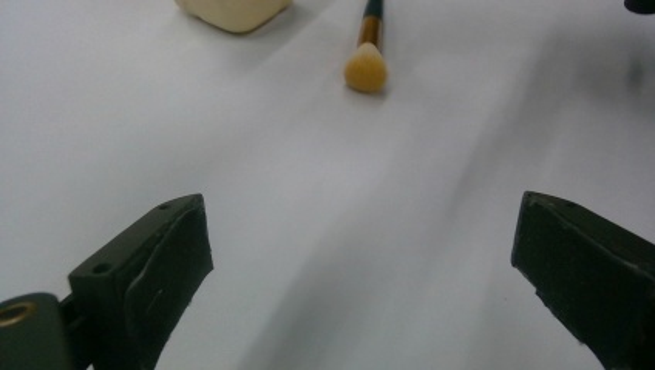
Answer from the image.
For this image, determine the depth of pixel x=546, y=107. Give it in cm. Roughly 23.9 centimeters.
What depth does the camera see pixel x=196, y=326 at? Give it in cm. Roughly 14.4 centimeters.
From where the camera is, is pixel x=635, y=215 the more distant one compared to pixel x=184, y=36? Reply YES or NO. NO.
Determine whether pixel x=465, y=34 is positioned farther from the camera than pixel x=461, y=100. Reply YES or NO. YES.
